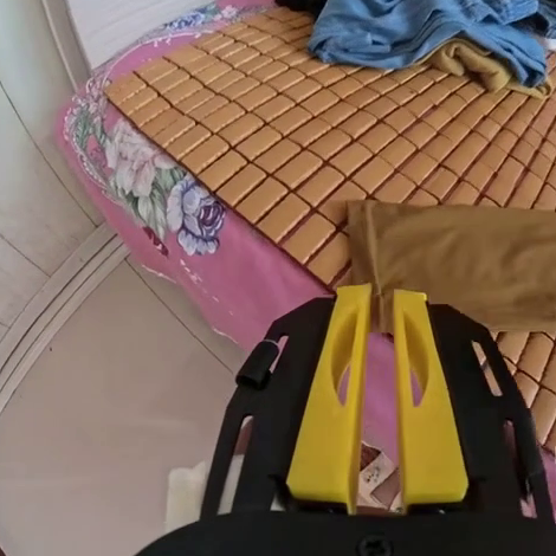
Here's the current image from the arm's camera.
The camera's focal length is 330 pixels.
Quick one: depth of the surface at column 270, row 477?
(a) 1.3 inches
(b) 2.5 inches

(b)

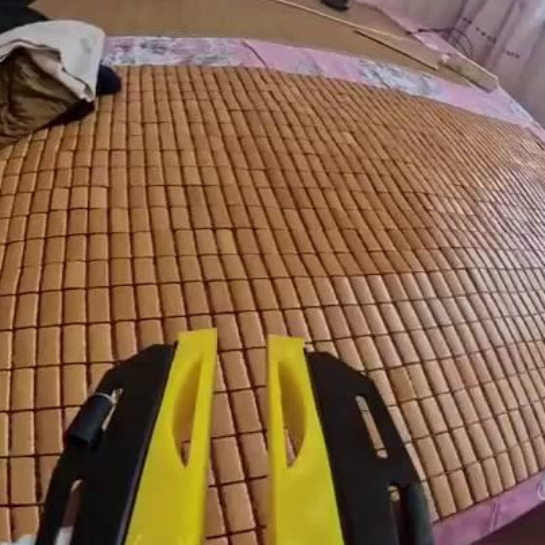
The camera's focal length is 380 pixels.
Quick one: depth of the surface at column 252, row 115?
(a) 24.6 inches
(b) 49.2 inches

(a)

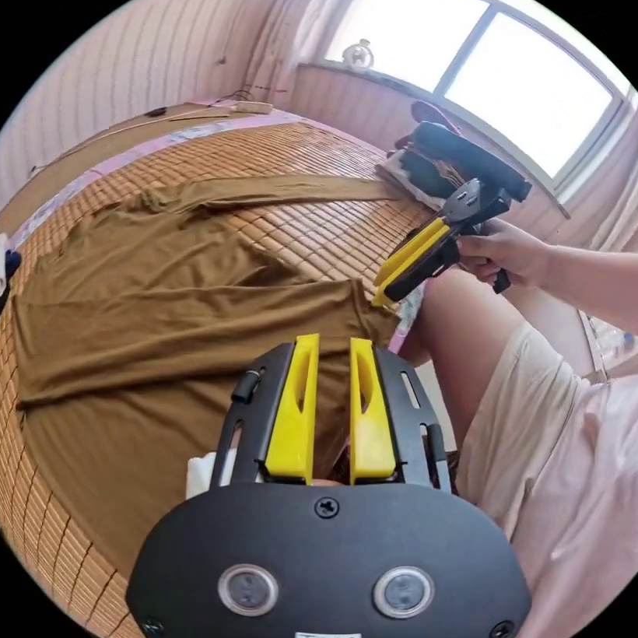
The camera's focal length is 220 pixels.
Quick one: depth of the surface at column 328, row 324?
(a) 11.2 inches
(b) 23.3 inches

(a)

